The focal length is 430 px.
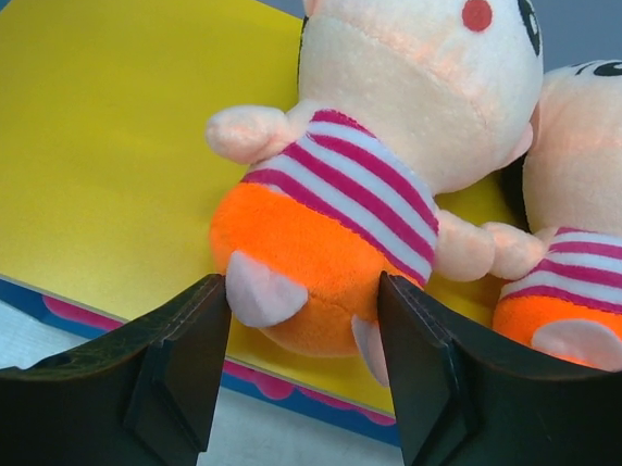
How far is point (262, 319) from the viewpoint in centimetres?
13.3

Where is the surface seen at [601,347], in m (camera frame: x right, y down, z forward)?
(0.096, 0.038, 0.142)

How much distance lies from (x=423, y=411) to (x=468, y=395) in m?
0.03

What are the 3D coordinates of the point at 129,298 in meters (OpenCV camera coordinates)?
(-0.076, 0.027, 0.179)

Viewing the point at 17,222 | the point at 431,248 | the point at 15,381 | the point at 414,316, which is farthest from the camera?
the point at 17,222

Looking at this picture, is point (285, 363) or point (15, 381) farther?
point (285, 363)

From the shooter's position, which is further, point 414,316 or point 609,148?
point 609,148

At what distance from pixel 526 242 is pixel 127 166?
179mm

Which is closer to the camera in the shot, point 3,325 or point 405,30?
point 405,30

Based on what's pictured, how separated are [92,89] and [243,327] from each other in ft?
0.46

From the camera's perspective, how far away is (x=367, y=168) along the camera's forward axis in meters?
0.14

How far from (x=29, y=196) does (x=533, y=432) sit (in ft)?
0.67

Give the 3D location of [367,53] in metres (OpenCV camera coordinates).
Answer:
(0.019, -0.061, 0.143)

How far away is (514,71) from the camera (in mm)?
146

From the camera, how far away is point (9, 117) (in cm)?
19.4

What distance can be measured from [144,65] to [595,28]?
0.37 metres

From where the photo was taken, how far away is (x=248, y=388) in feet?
1.39

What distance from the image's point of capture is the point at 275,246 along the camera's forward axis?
13.6 centimetres

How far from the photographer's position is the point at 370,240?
0.14m

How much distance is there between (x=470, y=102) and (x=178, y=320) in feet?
0.38

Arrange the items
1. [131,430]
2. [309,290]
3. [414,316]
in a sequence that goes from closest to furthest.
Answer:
[131,430] < [414,316] < [309,290]

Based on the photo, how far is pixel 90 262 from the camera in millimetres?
180

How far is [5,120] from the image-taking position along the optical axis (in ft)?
0.63
